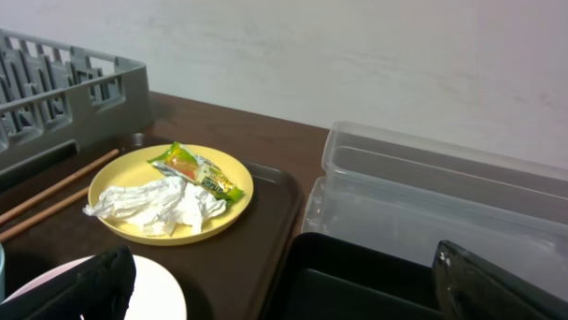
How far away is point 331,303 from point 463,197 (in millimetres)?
242

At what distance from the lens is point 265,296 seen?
0.839 ft

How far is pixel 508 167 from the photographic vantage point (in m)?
0.363

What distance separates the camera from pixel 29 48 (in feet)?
1.890

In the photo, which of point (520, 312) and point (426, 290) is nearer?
point (520, 312)

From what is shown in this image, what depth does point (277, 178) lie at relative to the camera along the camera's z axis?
42.7cm

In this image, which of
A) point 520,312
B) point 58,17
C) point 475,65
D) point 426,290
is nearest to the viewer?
point 520,312

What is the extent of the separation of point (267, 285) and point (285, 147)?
0.928 ft

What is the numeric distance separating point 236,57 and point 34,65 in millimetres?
380

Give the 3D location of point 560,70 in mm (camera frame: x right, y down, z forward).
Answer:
(443, -143, 490)

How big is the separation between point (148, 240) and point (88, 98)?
232mm

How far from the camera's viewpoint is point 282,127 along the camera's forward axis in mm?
595

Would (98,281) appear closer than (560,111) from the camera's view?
Yes

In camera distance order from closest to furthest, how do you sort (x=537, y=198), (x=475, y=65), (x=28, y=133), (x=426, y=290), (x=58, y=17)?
1. (x=426, y=290)
2. (x=28, y=133)
3. (x=537, y=198)
4. (x=475, y=65)
5. (x=58, y=17)

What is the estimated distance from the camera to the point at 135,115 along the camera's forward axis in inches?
19.37

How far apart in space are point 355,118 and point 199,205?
0.385 metres

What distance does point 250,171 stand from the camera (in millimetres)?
435

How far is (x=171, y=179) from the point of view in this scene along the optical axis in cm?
33.4

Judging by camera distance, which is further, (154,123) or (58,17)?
(58,17)

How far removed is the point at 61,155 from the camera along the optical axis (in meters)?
0.373

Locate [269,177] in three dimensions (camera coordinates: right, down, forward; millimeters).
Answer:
(-21, 24, 430)

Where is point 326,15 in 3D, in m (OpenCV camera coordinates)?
(0.074, -0.251, 0.525)

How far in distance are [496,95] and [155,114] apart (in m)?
0.611
